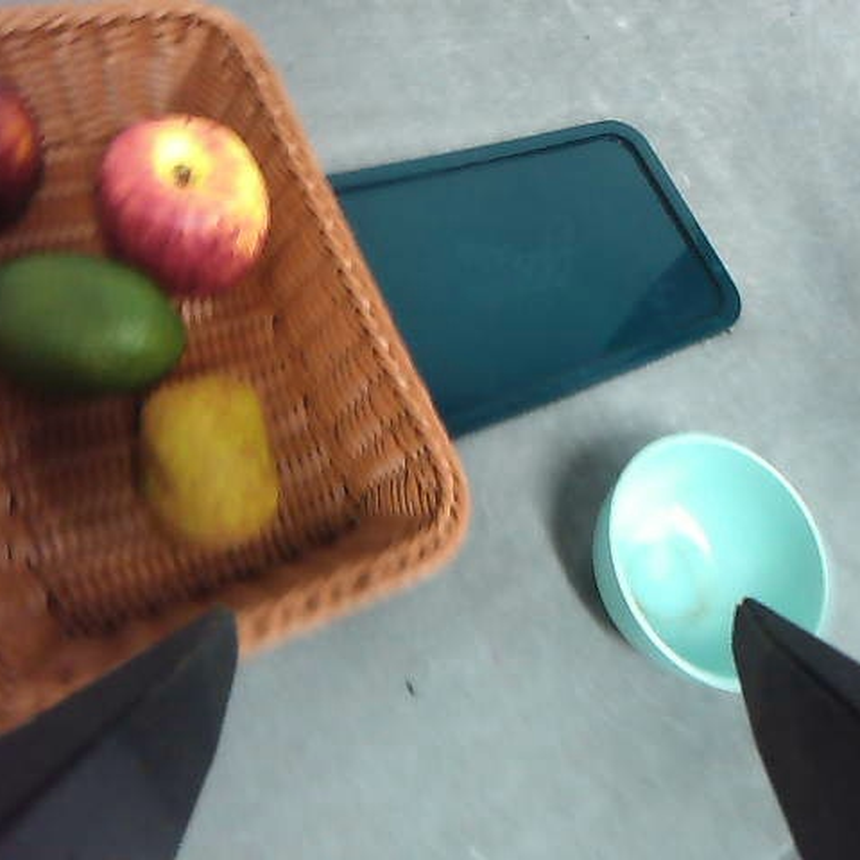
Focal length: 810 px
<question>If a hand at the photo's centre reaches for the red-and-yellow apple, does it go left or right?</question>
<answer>Left.</answer>
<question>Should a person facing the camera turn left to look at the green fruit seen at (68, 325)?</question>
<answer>No.</answer>
